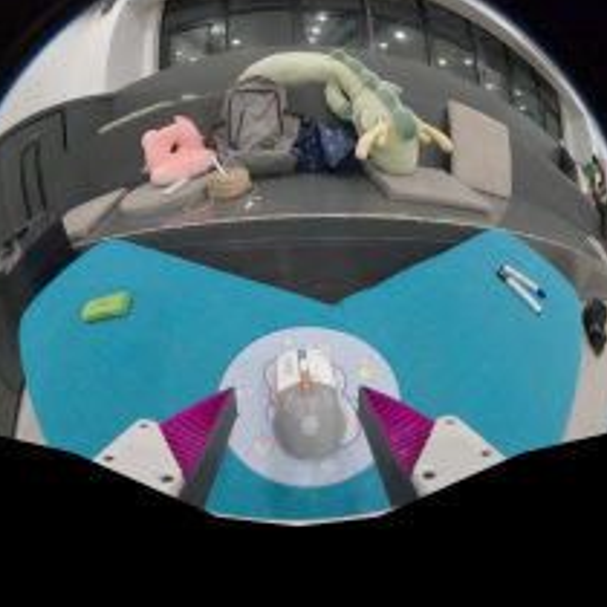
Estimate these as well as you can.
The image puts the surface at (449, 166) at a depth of 1017 mm.
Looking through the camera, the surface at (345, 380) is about 279 mm away.
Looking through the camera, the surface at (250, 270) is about 718 mm away.
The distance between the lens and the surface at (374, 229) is 653 mm.
